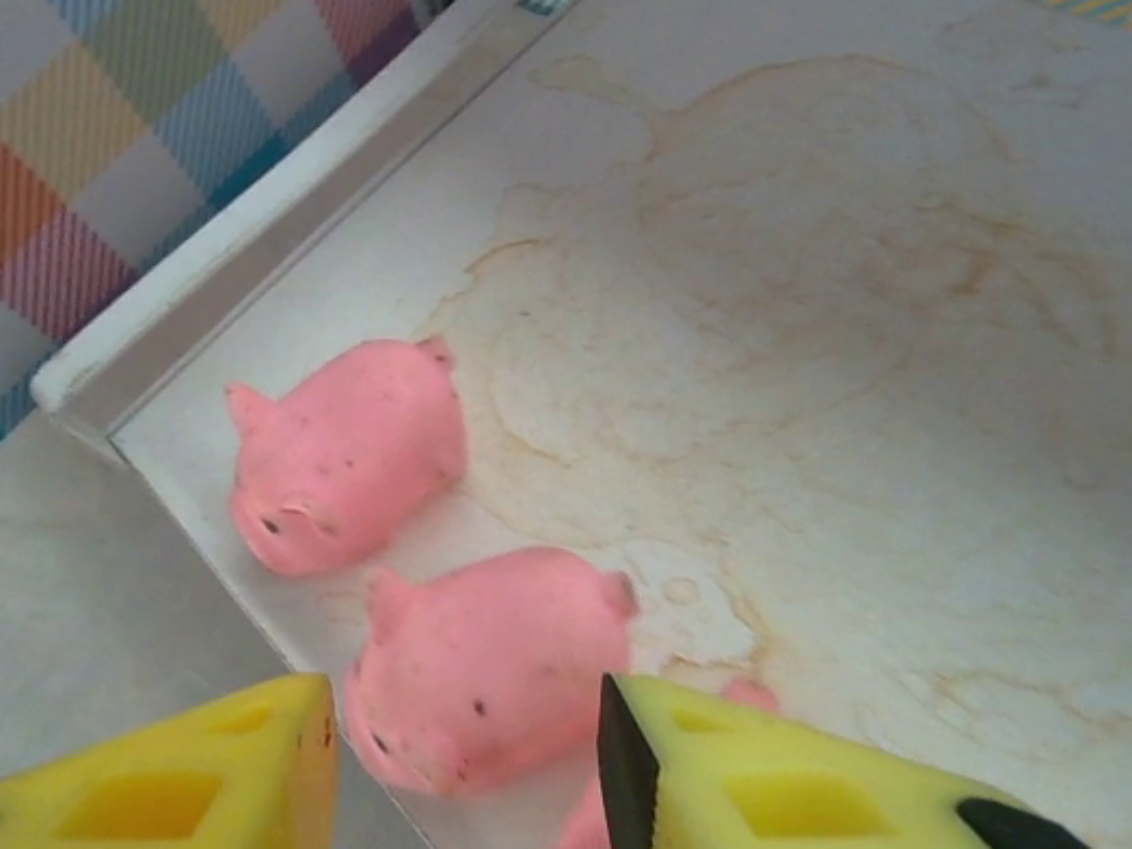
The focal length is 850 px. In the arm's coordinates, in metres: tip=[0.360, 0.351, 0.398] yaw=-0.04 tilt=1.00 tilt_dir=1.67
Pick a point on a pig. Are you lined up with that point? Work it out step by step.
Pig: pixel (487, 662)
Where the gripper would land, going straight down: (510, 749)
Error right in the picture ~ -0.002 m
Error up in the picture ~ 0.011 m
Picture right, in the arm's axes = (cos(yaw), sin(yaw)) = (cos(-0.04), sin(-0.04)) = (0.999, -0.040)
Picture up, in the arm's axes = (-sin(yaw), cos(yaw)) = (0.040, 0.999)
Move = error right * picture right + error up * picture up = -0.002 * (0.999, -0.040) + 0.011 * (0.040, 0.999) = (-0.002, 0.011) m
Goal = tip + move = (0.360, 0.351) + (-0.002, 0.011) = (0.358, 0.362) m
Distance to move = sqrt((-0.002)**2 + 0.011**2) = 0.011 m
Lined up (within 0.02 m)? 0.011 < 0.02, so yes
